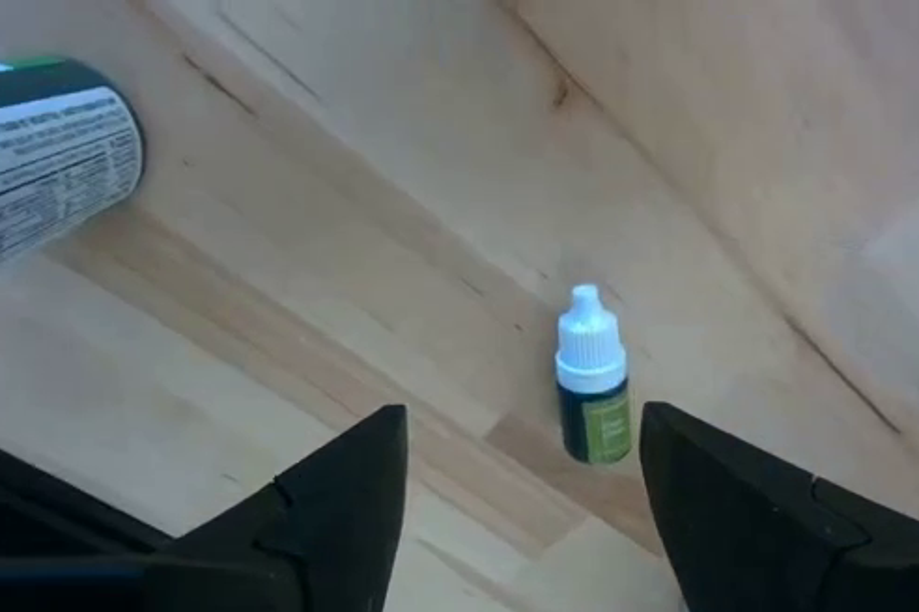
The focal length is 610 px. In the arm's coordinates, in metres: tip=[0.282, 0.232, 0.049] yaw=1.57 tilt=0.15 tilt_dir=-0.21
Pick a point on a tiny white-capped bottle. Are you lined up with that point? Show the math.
Tiny white-capped bottle: pixel (593, 396)
Going straight down, the gripper lands at: (526, 301)
Error right in the picture: about 0.017 m
Error up in the picture: about -0.018 m
Picture right, in the arm's axes = (cos(yaw), sin(yaw)) = (cos(1.57), sin(1.57)) = (0.001, 1.000)
Picture up, in the arm's axes = (-sin(yaw), cos(yaw)) = (-1.000, 0.001)
Move = error right * picture right + error up * picture up = 0.017 * (0.001, 1.000) + (-0.018) * (-1.000, 0.001) = (0.018, 0.017) m
New position = tip + move = (0.282, 0.232) + (0.018, 0.017) = (0.300, 0.249) m
Length of the move = sqrt(0.018^2 + 0.017^2) = 0.025 m
Lined up (within 0.02 m)? 0.025 >= 0.02, so no
